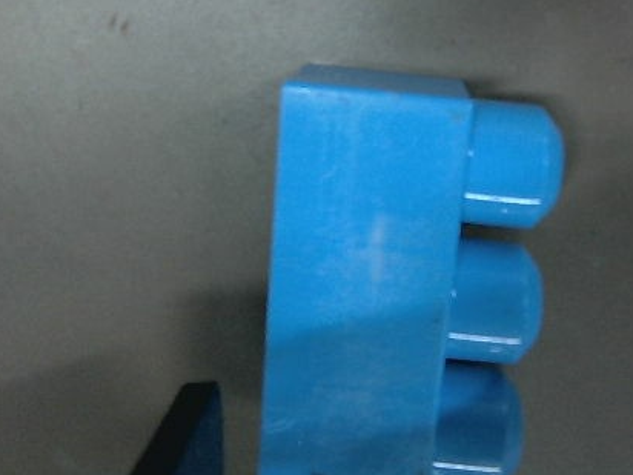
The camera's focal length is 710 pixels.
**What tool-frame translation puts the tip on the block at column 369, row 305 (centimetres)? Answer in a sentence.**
Seen from the gripper's frame, the fingertips reach the block at column 369, row 305 by moving 1.6 centimetres to the left, 2.4 centimetres up and 0.9 centimetres back.

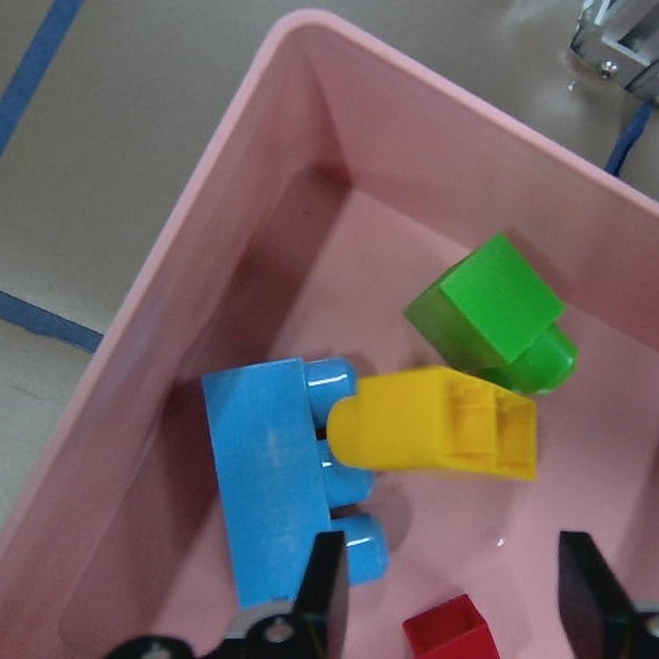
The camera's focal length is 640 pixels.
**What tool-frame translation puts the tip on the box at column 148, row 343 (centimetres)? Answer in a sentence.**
Seen from the gripper's frame, the fingertips reach the box at column 148, row 343 by moving 9.3 centimetres to the left, 5.0 centimetres up and 4.0 centimetres forward.

